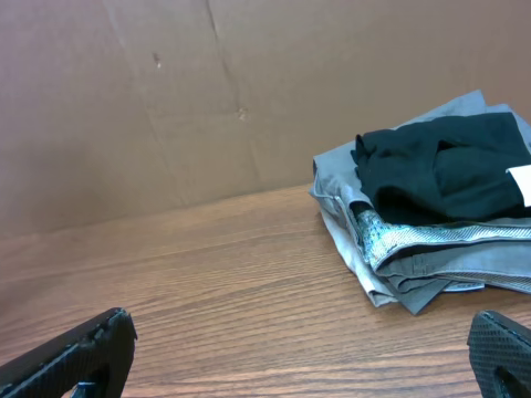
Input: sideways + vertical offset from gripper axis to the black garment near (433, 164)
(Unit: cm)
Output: right by 12.5 cm and down by 4.2 cm
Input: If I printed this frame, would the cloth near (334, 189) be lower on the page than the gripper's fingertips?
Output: no
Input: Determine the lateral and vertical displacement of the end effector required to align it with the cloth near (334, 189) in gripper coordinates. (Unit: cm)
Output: right by 3.4 cm and down by 7.8 cm
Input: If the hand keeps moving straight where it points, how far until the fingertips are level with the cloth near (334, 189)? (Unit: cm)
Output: approximately 27.6 cm
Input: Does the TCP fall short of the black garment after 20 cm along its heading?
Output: yes
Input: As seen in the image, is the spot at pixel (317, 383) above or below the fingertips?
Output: below
